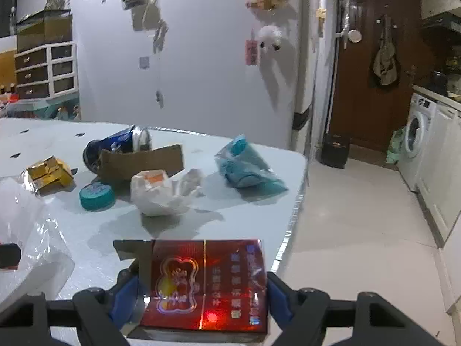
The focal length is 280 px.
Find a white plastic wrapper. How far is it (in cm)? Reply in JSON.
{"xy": [157, 195], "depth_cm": 29.0}
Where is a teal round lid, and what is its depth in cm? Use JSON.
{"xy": [97, 195], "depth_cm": 34.4}
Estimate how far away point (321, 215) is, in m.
1.64
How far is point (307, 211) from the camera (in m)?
1.69
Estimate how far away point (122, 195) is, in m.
0.37
